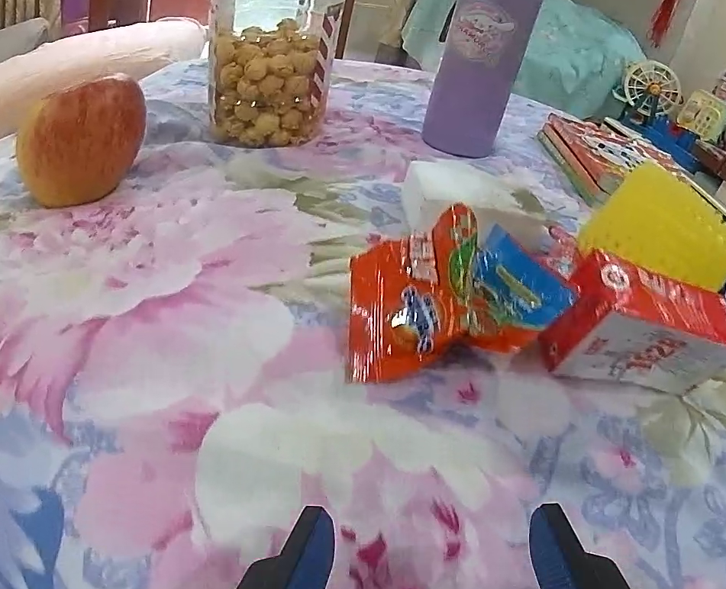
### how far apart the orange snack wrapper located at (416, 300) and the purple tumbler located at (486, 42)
That's roughly 24.5 centimeters.

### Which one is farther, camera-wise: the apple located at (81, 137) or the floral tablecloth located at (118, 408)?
The apple is further.

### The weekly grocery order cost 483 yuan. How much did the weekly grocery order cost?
483 yuan

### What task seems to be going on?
Picking up items from a table

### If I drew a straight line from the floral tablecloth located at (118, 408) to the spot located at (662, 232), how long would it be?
Around 25.3 centimeters, point to point.

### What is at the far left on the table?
A red and yellow apple

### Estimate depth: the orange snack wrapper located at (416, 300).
It's roughly 17.9 centimeters from the lens.

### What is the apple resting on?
The apple is on a floral tablecloth.

